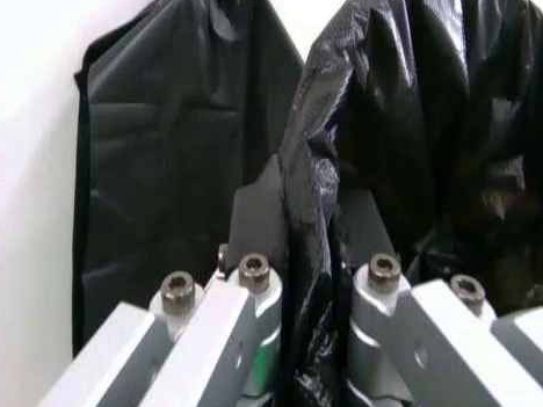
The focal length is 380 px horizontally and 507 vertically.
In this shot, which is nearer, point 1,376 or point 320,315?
point 320,315

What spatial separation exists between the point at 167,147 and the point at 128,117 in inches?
2.06

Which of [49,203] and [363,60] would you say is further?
[49,203]

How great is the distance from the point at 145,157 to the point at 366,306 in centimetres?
32.5

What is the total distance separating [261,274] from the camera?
0.090 metres

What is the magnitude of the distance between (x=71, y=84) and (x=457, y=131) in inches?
13.24

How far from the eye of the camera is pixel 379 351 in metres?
0.091

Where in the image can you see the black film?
[312, 247]

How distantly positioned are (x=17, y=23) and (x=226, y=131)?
21.5 centimetres

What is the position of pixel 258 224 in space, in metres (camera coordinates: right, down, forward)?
(-0.004, 0.004, 0.107)

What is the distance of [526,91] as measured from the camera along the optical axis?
17.7 centimetres

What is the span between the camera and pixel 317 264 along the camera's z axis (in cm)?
9.5

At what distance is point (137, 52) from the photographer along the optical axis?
0.343 metres

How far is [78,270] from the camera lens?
1.194ft

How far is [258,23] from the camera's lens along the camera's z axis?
41.9 cm

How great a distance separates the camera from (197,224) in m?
0.437

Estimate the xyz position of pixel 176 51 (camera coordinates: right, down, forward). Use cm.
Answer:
(-9.5, -11.5, 37.2)

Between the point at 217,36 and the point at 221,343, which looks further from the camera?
the point at 217,36
